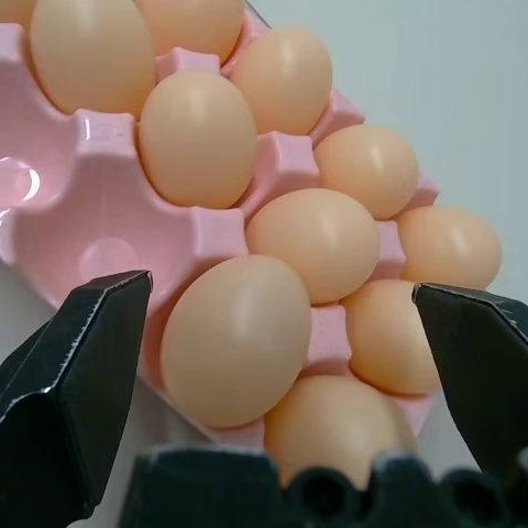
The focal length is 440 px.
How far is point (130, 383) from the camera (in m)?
0.087
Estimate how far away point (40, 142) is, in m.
0.141
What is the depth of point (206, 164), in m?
0.133
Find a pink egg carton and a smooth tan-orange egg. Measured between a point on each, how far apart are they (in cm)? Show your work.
Pink egg carton: at (48, 186), depth ≈ 14.0 cm
Smooth tan-orange egg: at (197, 138), depth ≈ 13.1 cm
Gap in the image plane ≈ 5.1 cm
Depth gap = 14.0 − 13.1 = 0.9 cm
Total distance = √(gap in the image plane² + depth gap²) = √(5.1² + 0.9²) = 5.2 cm
